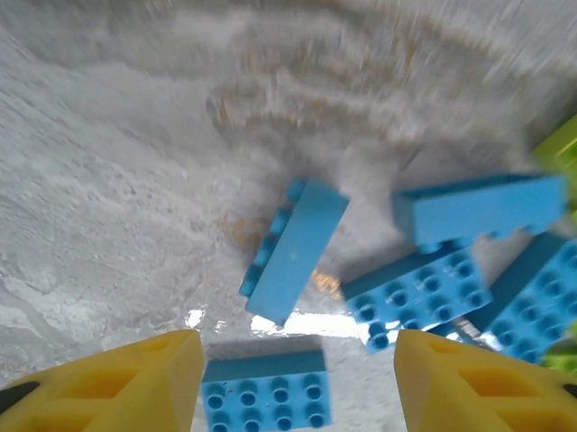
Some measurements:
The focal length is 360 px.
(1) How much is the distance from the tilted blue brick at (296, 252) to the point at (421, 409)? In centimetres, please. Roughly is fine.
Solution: roughly 8 cm
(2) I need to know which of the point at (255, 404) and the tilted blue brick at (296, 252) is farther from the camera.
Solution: the point at (255, 404)
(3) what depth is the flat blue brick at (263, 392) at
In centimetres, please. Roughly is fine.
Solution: roughly 17 cm
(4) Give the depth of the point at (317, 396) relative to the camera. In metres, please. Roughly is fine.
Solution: roughly 0.17 m
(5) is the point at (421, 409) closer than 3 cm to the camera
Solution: no
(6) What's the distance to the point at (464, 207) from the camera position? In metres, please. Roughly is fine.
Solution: roughly 0.15 m
